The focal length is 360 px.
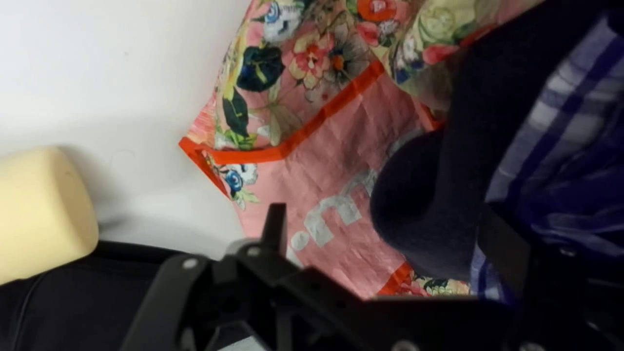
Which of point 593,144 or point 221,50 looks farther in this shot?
point 221,50

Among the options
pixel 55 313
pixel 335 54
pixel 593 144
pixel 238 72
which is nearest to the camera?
pixel 593 144

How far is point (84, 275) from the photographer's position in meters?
0.32

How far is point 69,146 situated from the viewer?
1.004ft

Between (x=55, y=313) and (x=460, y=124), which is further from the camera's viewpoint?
(x=55, y=313)

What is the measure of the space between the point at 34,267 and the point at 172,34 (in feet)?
0.65

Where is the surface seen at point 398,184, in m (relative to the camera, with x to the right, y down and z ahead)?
(0.050, 0.004, 0.214)

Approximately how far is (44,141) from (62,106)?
0.04 meters

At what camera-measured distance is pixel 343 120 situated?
23.0 centimetres

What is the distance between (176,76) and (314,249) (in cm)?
18.1

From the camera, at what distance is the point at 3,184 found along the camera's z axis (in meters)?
0.25

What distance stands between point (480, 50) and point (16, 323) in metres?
0.40

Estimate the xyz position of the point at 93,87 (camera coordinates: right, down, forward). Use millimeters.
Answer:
(-174, -70, 281)

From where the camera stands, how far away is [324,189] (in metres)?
0.25

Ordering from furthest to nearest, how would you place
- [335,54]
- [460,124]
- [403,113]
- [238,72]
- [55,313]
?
[55,313] > [403,113] > [335,54] > [238,72] > [460,124]

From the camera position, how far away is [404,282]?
0.32m

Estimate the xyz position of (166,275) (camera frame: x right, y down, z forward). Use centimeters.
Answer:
(-4.2, 2.8, 10.2)

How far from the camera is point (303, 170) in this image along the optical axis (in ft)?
0.76

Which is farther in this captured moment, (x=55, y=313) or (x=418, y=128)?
(x=55, y=313)

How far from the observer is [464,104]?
5.95 inches

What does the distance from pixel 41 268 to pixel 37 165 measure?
0.08 meters

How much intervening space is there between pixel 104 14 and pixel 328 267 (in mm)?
252

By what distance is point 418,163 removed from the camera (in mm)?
204
